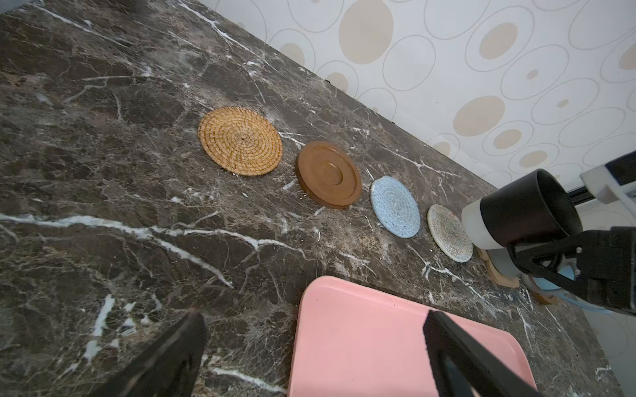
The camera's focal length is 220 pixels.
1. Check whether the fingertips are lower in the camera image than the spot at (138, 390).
No.
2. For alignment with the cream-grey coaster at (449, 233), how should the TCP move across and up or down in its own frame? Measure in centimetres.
Go 24.9 centimetres to the right and 14.8 centimetres down.
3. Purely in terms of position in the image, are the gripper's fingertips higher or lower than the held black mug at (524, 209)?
In the image, the gripper's fingertips appear lower than the held black mug at (524, 209).
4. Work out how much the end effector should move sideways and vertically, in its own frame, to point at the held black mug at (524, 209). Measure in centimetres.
Aligning the claw with the held black mug at (524, 209) in gripper coordinates takes 25.9 centimetres to the right and 4.6 centimetres down.
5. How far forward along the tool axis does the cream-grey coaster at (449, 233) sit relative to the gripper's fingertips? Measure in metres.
The cream-grey coaster at (449, 233) is 0.273 metres ahead.
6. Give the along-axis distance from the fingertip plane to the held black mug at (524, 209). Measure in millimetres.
173 millimetres more.
